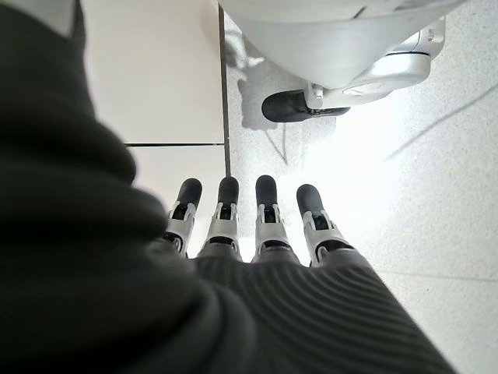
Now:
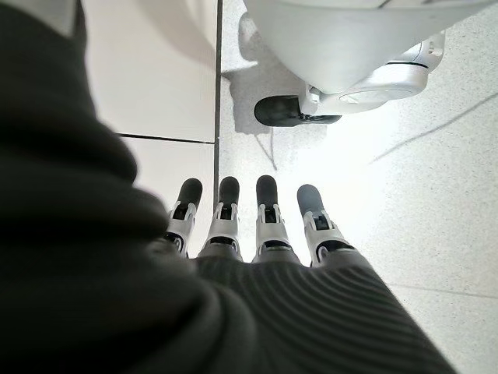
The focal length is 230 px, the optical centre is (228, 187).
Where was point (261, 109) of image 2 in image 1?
[268, 106]
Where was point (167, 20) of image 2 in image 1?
[171, 30]
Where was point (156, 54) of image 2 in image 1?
[162, 63]
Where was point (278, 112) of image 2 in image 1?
[285, 108]
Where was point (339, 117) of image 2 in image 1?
[348, 108]
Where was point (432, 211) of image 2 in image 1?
[452, 197]
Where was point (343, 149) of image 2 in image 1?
[355, 140]
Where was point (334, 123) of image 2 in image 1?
[343, 115]
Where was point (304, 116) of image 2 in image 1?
[312, 110]
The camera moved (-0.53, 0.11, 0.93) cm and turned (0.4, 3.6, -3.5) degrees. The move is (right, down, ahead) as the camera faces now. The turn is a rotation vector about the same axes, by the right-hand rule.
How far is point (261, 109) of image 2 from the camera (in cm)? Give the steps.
Match in image 1: (268, 106)
Lens distortion: small
With the camera's turn undone = (268, 106) rotated by (-0.4, -3.6, 3.5) degrees = (258, 111)
Shift in x = 258 - 261 = -3 px, too small to triangulate
Depth: about 50.0 cm
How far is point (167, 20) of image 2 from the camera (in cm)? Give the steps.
Match in image 1: (171, 30)
Lens distortion: small
With the camera's turn undone = (171, 30) rotated by (-0.4, -3.6, 3.5) degrees = (166, 26)
Shift in y = 26 - 20 = 6 px, too small to triangulate
Depth: about 29.4 cm
